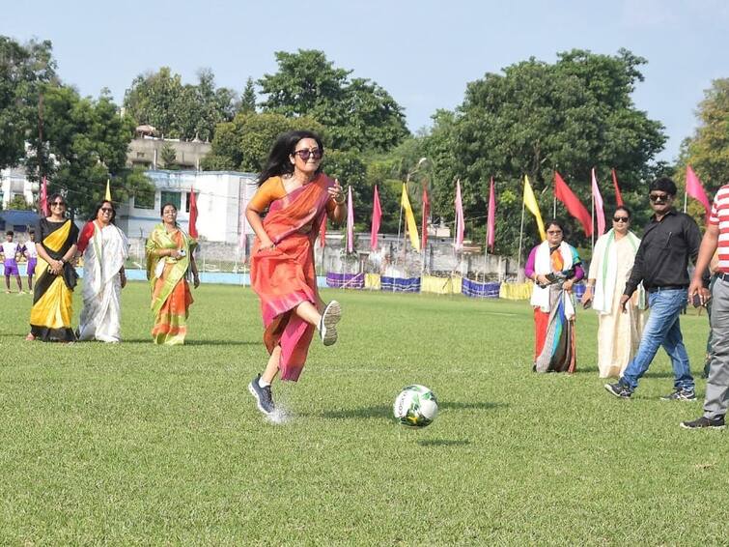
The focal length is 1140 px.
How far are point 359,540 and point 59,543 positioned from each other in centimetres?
118

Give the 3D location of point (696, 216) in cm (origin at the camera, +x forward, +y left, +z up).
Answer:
(6825, -1982, 337)

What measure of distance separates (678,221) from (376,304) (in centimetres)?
2458

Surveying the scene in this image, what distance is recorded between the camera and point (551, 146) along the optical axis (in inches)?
2359

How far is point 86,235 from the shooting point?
14.8 metres

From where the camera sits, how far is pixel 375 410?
340 inches

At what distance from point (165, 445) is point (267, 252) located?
1873 millimetres

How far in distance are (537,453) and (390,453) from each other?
35.8 inches

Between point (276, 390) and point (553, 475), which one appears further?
point (276, 390)

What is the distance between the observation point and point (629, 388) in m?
10.1

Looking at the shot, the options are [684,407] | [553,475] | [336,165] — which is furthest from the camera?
[336,165]

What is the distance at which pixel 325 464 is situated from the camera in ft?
20.5

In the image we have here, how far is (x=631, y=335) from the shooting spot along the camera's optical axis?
41.4ft

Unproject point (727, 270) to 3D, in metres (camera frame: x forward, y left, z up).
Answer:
(8.00, -2.54, 0.02)

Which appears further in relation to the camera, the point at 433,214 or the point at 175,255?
the point at 433,214

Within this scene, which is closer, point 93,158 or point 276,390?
point 276,390

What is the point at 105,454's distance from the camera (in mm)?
6340

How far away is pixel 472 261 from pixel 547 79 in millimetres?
13100

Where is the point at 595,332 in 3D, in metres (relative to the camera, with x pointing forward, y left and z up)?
(22.92, -4.63, -1.19)

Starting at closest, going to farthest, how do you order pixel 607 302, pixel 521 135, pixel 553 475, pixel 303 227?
pixel 553 475 → pixel 303 227 → pixel 607 302 → pixel 521 135

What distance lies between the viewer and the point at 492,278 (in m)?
67.4

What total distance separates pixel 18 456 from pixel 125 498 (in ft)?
4.01

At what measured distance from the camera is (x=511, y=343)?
1783 centimetres
